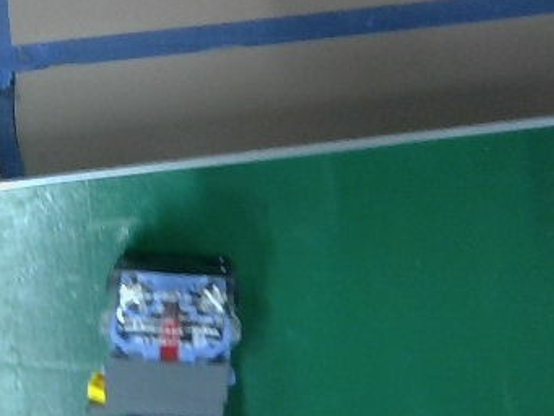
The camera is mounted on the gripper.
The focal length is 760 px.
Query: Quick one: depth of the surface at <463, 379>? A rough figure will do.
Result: 24 cm.
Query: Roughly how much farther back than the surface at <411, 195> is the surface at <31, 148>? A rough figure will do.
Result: 6 cm.
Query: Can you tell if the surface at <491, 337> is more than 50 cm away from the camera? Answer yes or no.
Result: No.
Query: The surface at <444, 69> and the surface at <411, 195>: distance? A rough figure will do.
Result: 9 cm.
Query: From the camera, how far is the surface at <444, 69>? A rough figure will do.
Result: 30 cm.
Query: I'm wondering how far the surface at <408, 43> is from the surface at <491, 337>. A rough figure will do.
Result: 12 cm.
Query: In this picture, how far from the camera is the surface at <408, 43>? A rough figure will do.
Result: 29 cm.
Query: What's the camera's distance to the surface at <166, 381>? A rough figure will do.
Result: 21 cm.
